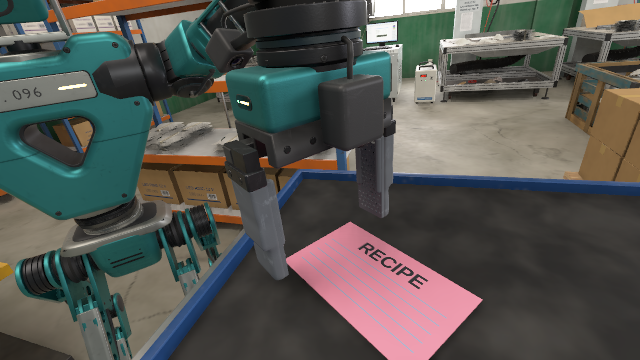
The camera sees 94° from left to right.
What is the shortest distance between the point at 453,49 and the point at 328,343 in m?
4.456

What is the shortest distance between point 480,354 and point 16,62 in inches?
26.28

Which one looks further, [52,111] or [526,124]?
[526,124]

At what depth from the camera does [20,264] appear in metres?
0.617

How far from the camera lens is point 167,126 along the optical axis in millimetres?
2149

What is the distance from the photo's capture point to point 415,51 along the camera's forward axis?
5.977m

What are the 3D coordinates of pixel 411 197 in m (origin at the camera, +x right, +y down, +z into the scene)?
(0.098, 0.019, 0.322)

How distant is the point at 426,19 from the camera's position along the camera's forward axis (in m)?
5.675

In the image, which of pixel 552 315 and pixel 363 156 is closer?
pixel 552 315

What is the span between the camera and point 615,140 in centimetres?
155.1

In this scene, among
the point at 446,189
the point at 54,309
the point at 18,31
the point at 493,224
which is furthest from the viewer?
the point at 18,31

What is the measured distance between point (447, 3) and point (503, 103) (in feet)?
8.929

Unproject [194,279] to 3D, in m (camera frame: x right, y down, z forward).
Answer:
(-0.296, 0.234, 0.709)

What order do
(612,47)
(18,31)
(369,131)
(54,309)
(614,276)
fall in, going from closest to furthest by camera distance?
(369,131) → (614,276) → (54,309) → (18,31) → (612,47)

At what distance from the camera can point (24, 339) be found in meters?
1.376

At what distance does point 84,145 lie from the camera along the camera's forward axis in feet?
11.768

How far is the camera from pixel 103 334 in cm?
63.5

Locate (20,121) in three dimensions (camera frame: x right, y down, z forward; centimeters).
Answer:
(-46.9, -9.2, 47.0)

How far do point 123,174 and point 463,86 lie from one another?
14.314ft

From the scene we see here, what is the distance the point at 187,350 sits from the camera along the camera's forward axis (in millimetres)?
189

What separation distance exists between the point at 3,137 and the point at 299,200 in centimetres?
49.3

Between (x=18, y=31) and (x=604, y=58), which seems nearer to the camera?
(x=18, y=31)

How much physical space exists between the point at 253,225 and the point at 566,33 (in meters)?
6.101
